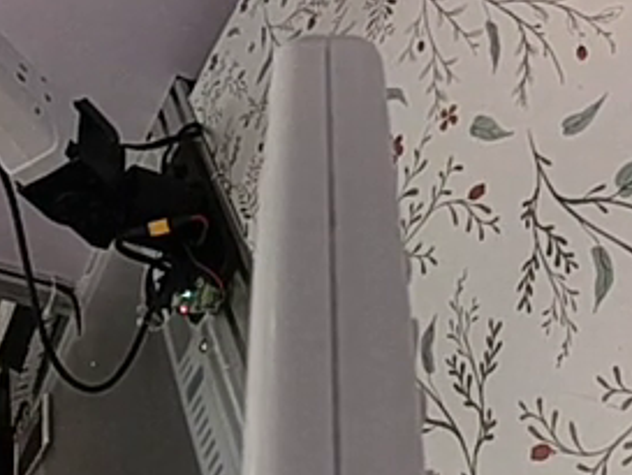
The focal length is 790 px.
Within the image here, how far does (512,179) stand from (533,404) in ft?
0.35

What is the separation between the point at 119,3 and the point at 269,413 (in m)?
0.74

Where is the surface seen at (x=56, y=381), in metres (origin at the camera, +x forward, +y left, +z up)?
(0.913, 0.314, -0.174)

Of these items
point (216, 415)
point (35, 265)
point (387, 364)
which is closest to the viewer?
point (387, 364)

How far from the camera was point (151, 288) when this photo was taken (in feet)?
2.28

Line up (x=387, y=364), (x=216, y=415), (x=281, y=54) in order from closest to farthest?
(x=387, y=364), (x=281, y=54), (x=216, y=415)

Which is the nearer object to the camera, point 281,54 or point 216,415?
point 281,54

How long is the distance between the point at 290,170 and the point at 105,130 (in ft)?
1.70

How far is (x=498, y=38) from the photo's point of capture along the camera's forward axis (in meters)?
0.39

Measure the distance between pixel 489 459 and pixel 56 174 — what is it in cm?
36.7

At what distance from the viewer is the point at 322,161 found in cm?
9.0

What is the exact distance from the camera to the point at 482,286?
1.174ft

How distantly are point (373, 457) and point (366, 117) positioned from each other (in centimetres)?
4.5

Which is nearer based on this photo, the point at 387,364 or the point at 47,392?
the point at 387,364

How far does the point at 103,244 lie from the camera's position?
0.61m

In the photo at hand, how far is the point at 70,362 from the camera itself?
0.87 m

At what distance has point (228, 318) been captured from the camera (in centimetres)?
56.5

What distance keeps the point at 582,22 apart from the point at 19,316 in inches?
35.18

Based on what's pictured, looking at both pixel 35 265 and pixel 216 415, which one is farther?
pixel 35 265

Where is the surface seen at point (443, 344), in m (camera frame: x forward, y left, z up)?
(0.370, -0.060, -0.051)

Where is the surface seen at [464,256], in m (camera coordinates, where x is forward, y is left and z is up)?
(0.374, -0.071, -0.009)

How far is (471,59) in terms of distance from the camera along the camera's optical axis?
0.41 meters

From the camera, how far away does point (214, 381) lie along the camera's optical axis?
1.821 ft
